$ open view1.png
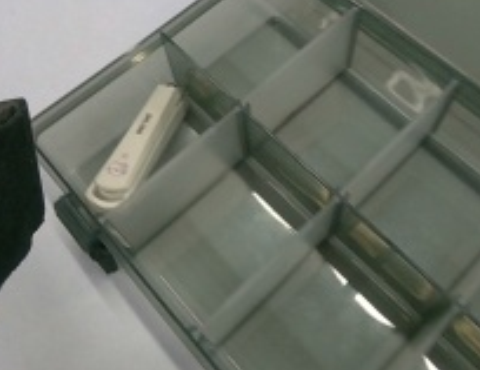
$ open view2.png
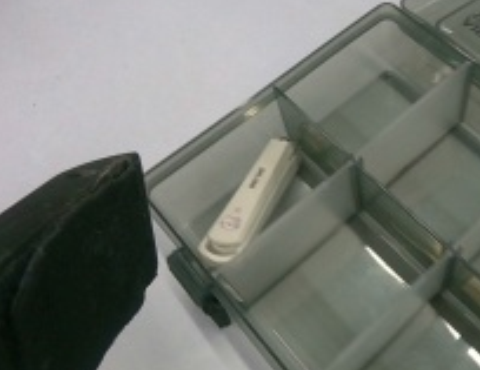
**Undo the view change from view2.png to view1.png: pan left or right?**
left

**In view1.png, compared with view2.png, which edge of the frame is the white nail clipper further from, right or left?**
right

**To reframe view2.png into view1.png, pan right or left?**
right

